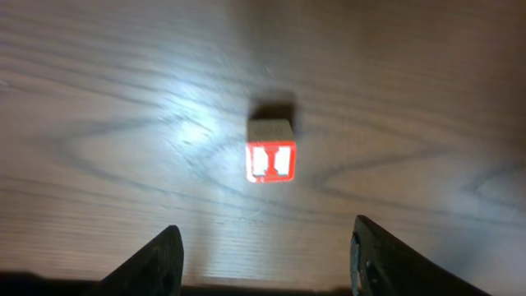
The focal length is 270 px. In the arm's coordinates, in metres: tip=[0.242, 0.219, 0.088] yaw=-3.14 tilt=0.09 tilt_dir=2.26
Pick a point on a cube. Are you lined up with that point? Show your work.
Cube: at (271, 144)
Spot straight below the gripper: (254, 149)
Offset right in the picture ≈ 0.011 m
Offset up in the picture ≈ 0.003 m
Picture right, in the arm's axes = (cos(yaw), sin(yaw)) = (cos(-3.14), sin(-3.14)) = (-1.000, -0.002)
Picture up, in the arm's axes = (-sin(yaw), cos(yaw)) = (0.002, -1.000)
Move = offset right * picture right + offset up * picture up = 0.011 * (-1.000, -0.002) + 0.003 * (0.002, -1.000) = (-0.011, -0.003) m
Goal = tip + move = (0.242, 0.219) + (-0.011, -0.003) = (0.231, 0.216) m
Length of the move = sqrt((-0.011)^2 + (-0.003)^2) = 0.011 m
Lined up (within 0.02 m)? 0.011 < 0.02, so yes
